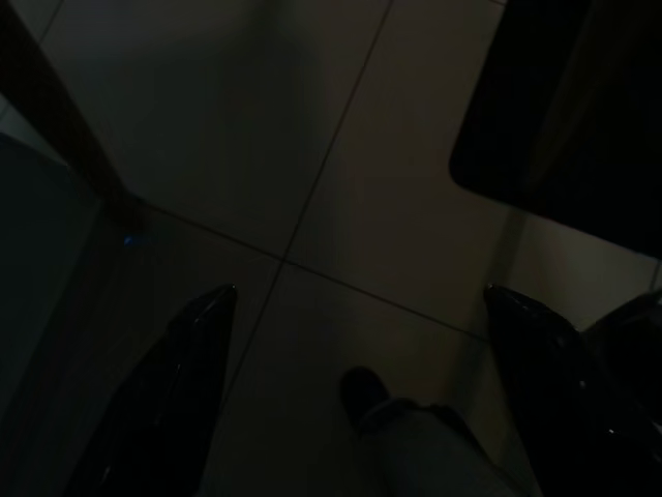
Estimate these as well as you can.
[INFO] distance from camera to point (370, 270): 66.1cm.
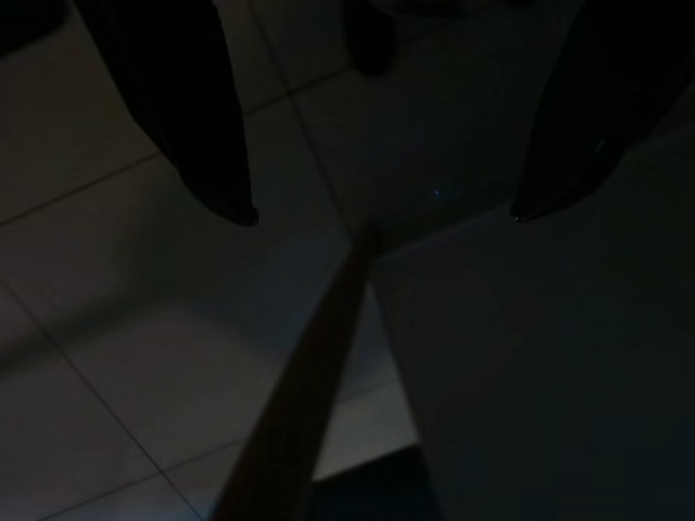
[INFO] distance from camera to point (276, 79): 63.6cm.
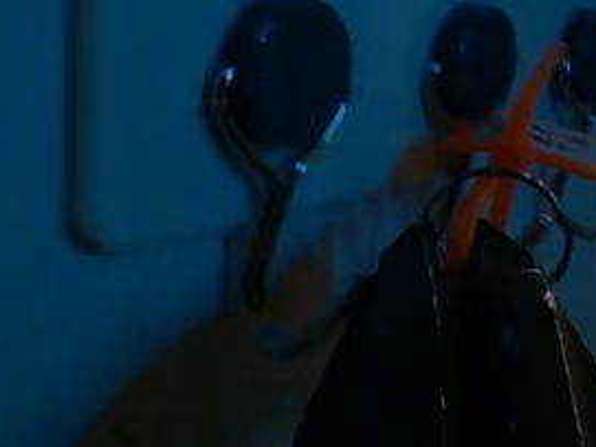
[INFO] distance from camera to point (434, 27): 11.8cm.
